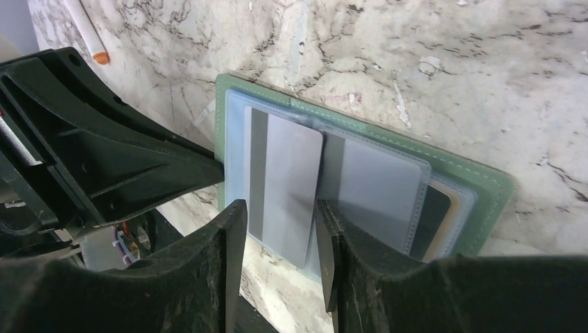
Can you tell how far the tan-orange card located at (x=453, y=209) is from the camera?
Depth: 4.3 inches.
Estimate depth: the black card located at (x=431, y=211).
Approximately 4.5 inches.
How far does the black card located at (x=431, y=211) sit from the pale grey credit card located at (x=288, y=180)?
About 2.9 inches apart.
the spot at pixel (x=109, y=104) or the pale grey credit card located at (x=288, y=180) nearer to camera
The pale grey credit card located at (x=288, y=180) is nearer.
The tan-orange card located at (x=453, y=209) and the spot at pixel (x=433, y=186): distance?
roughly 0.4 inches
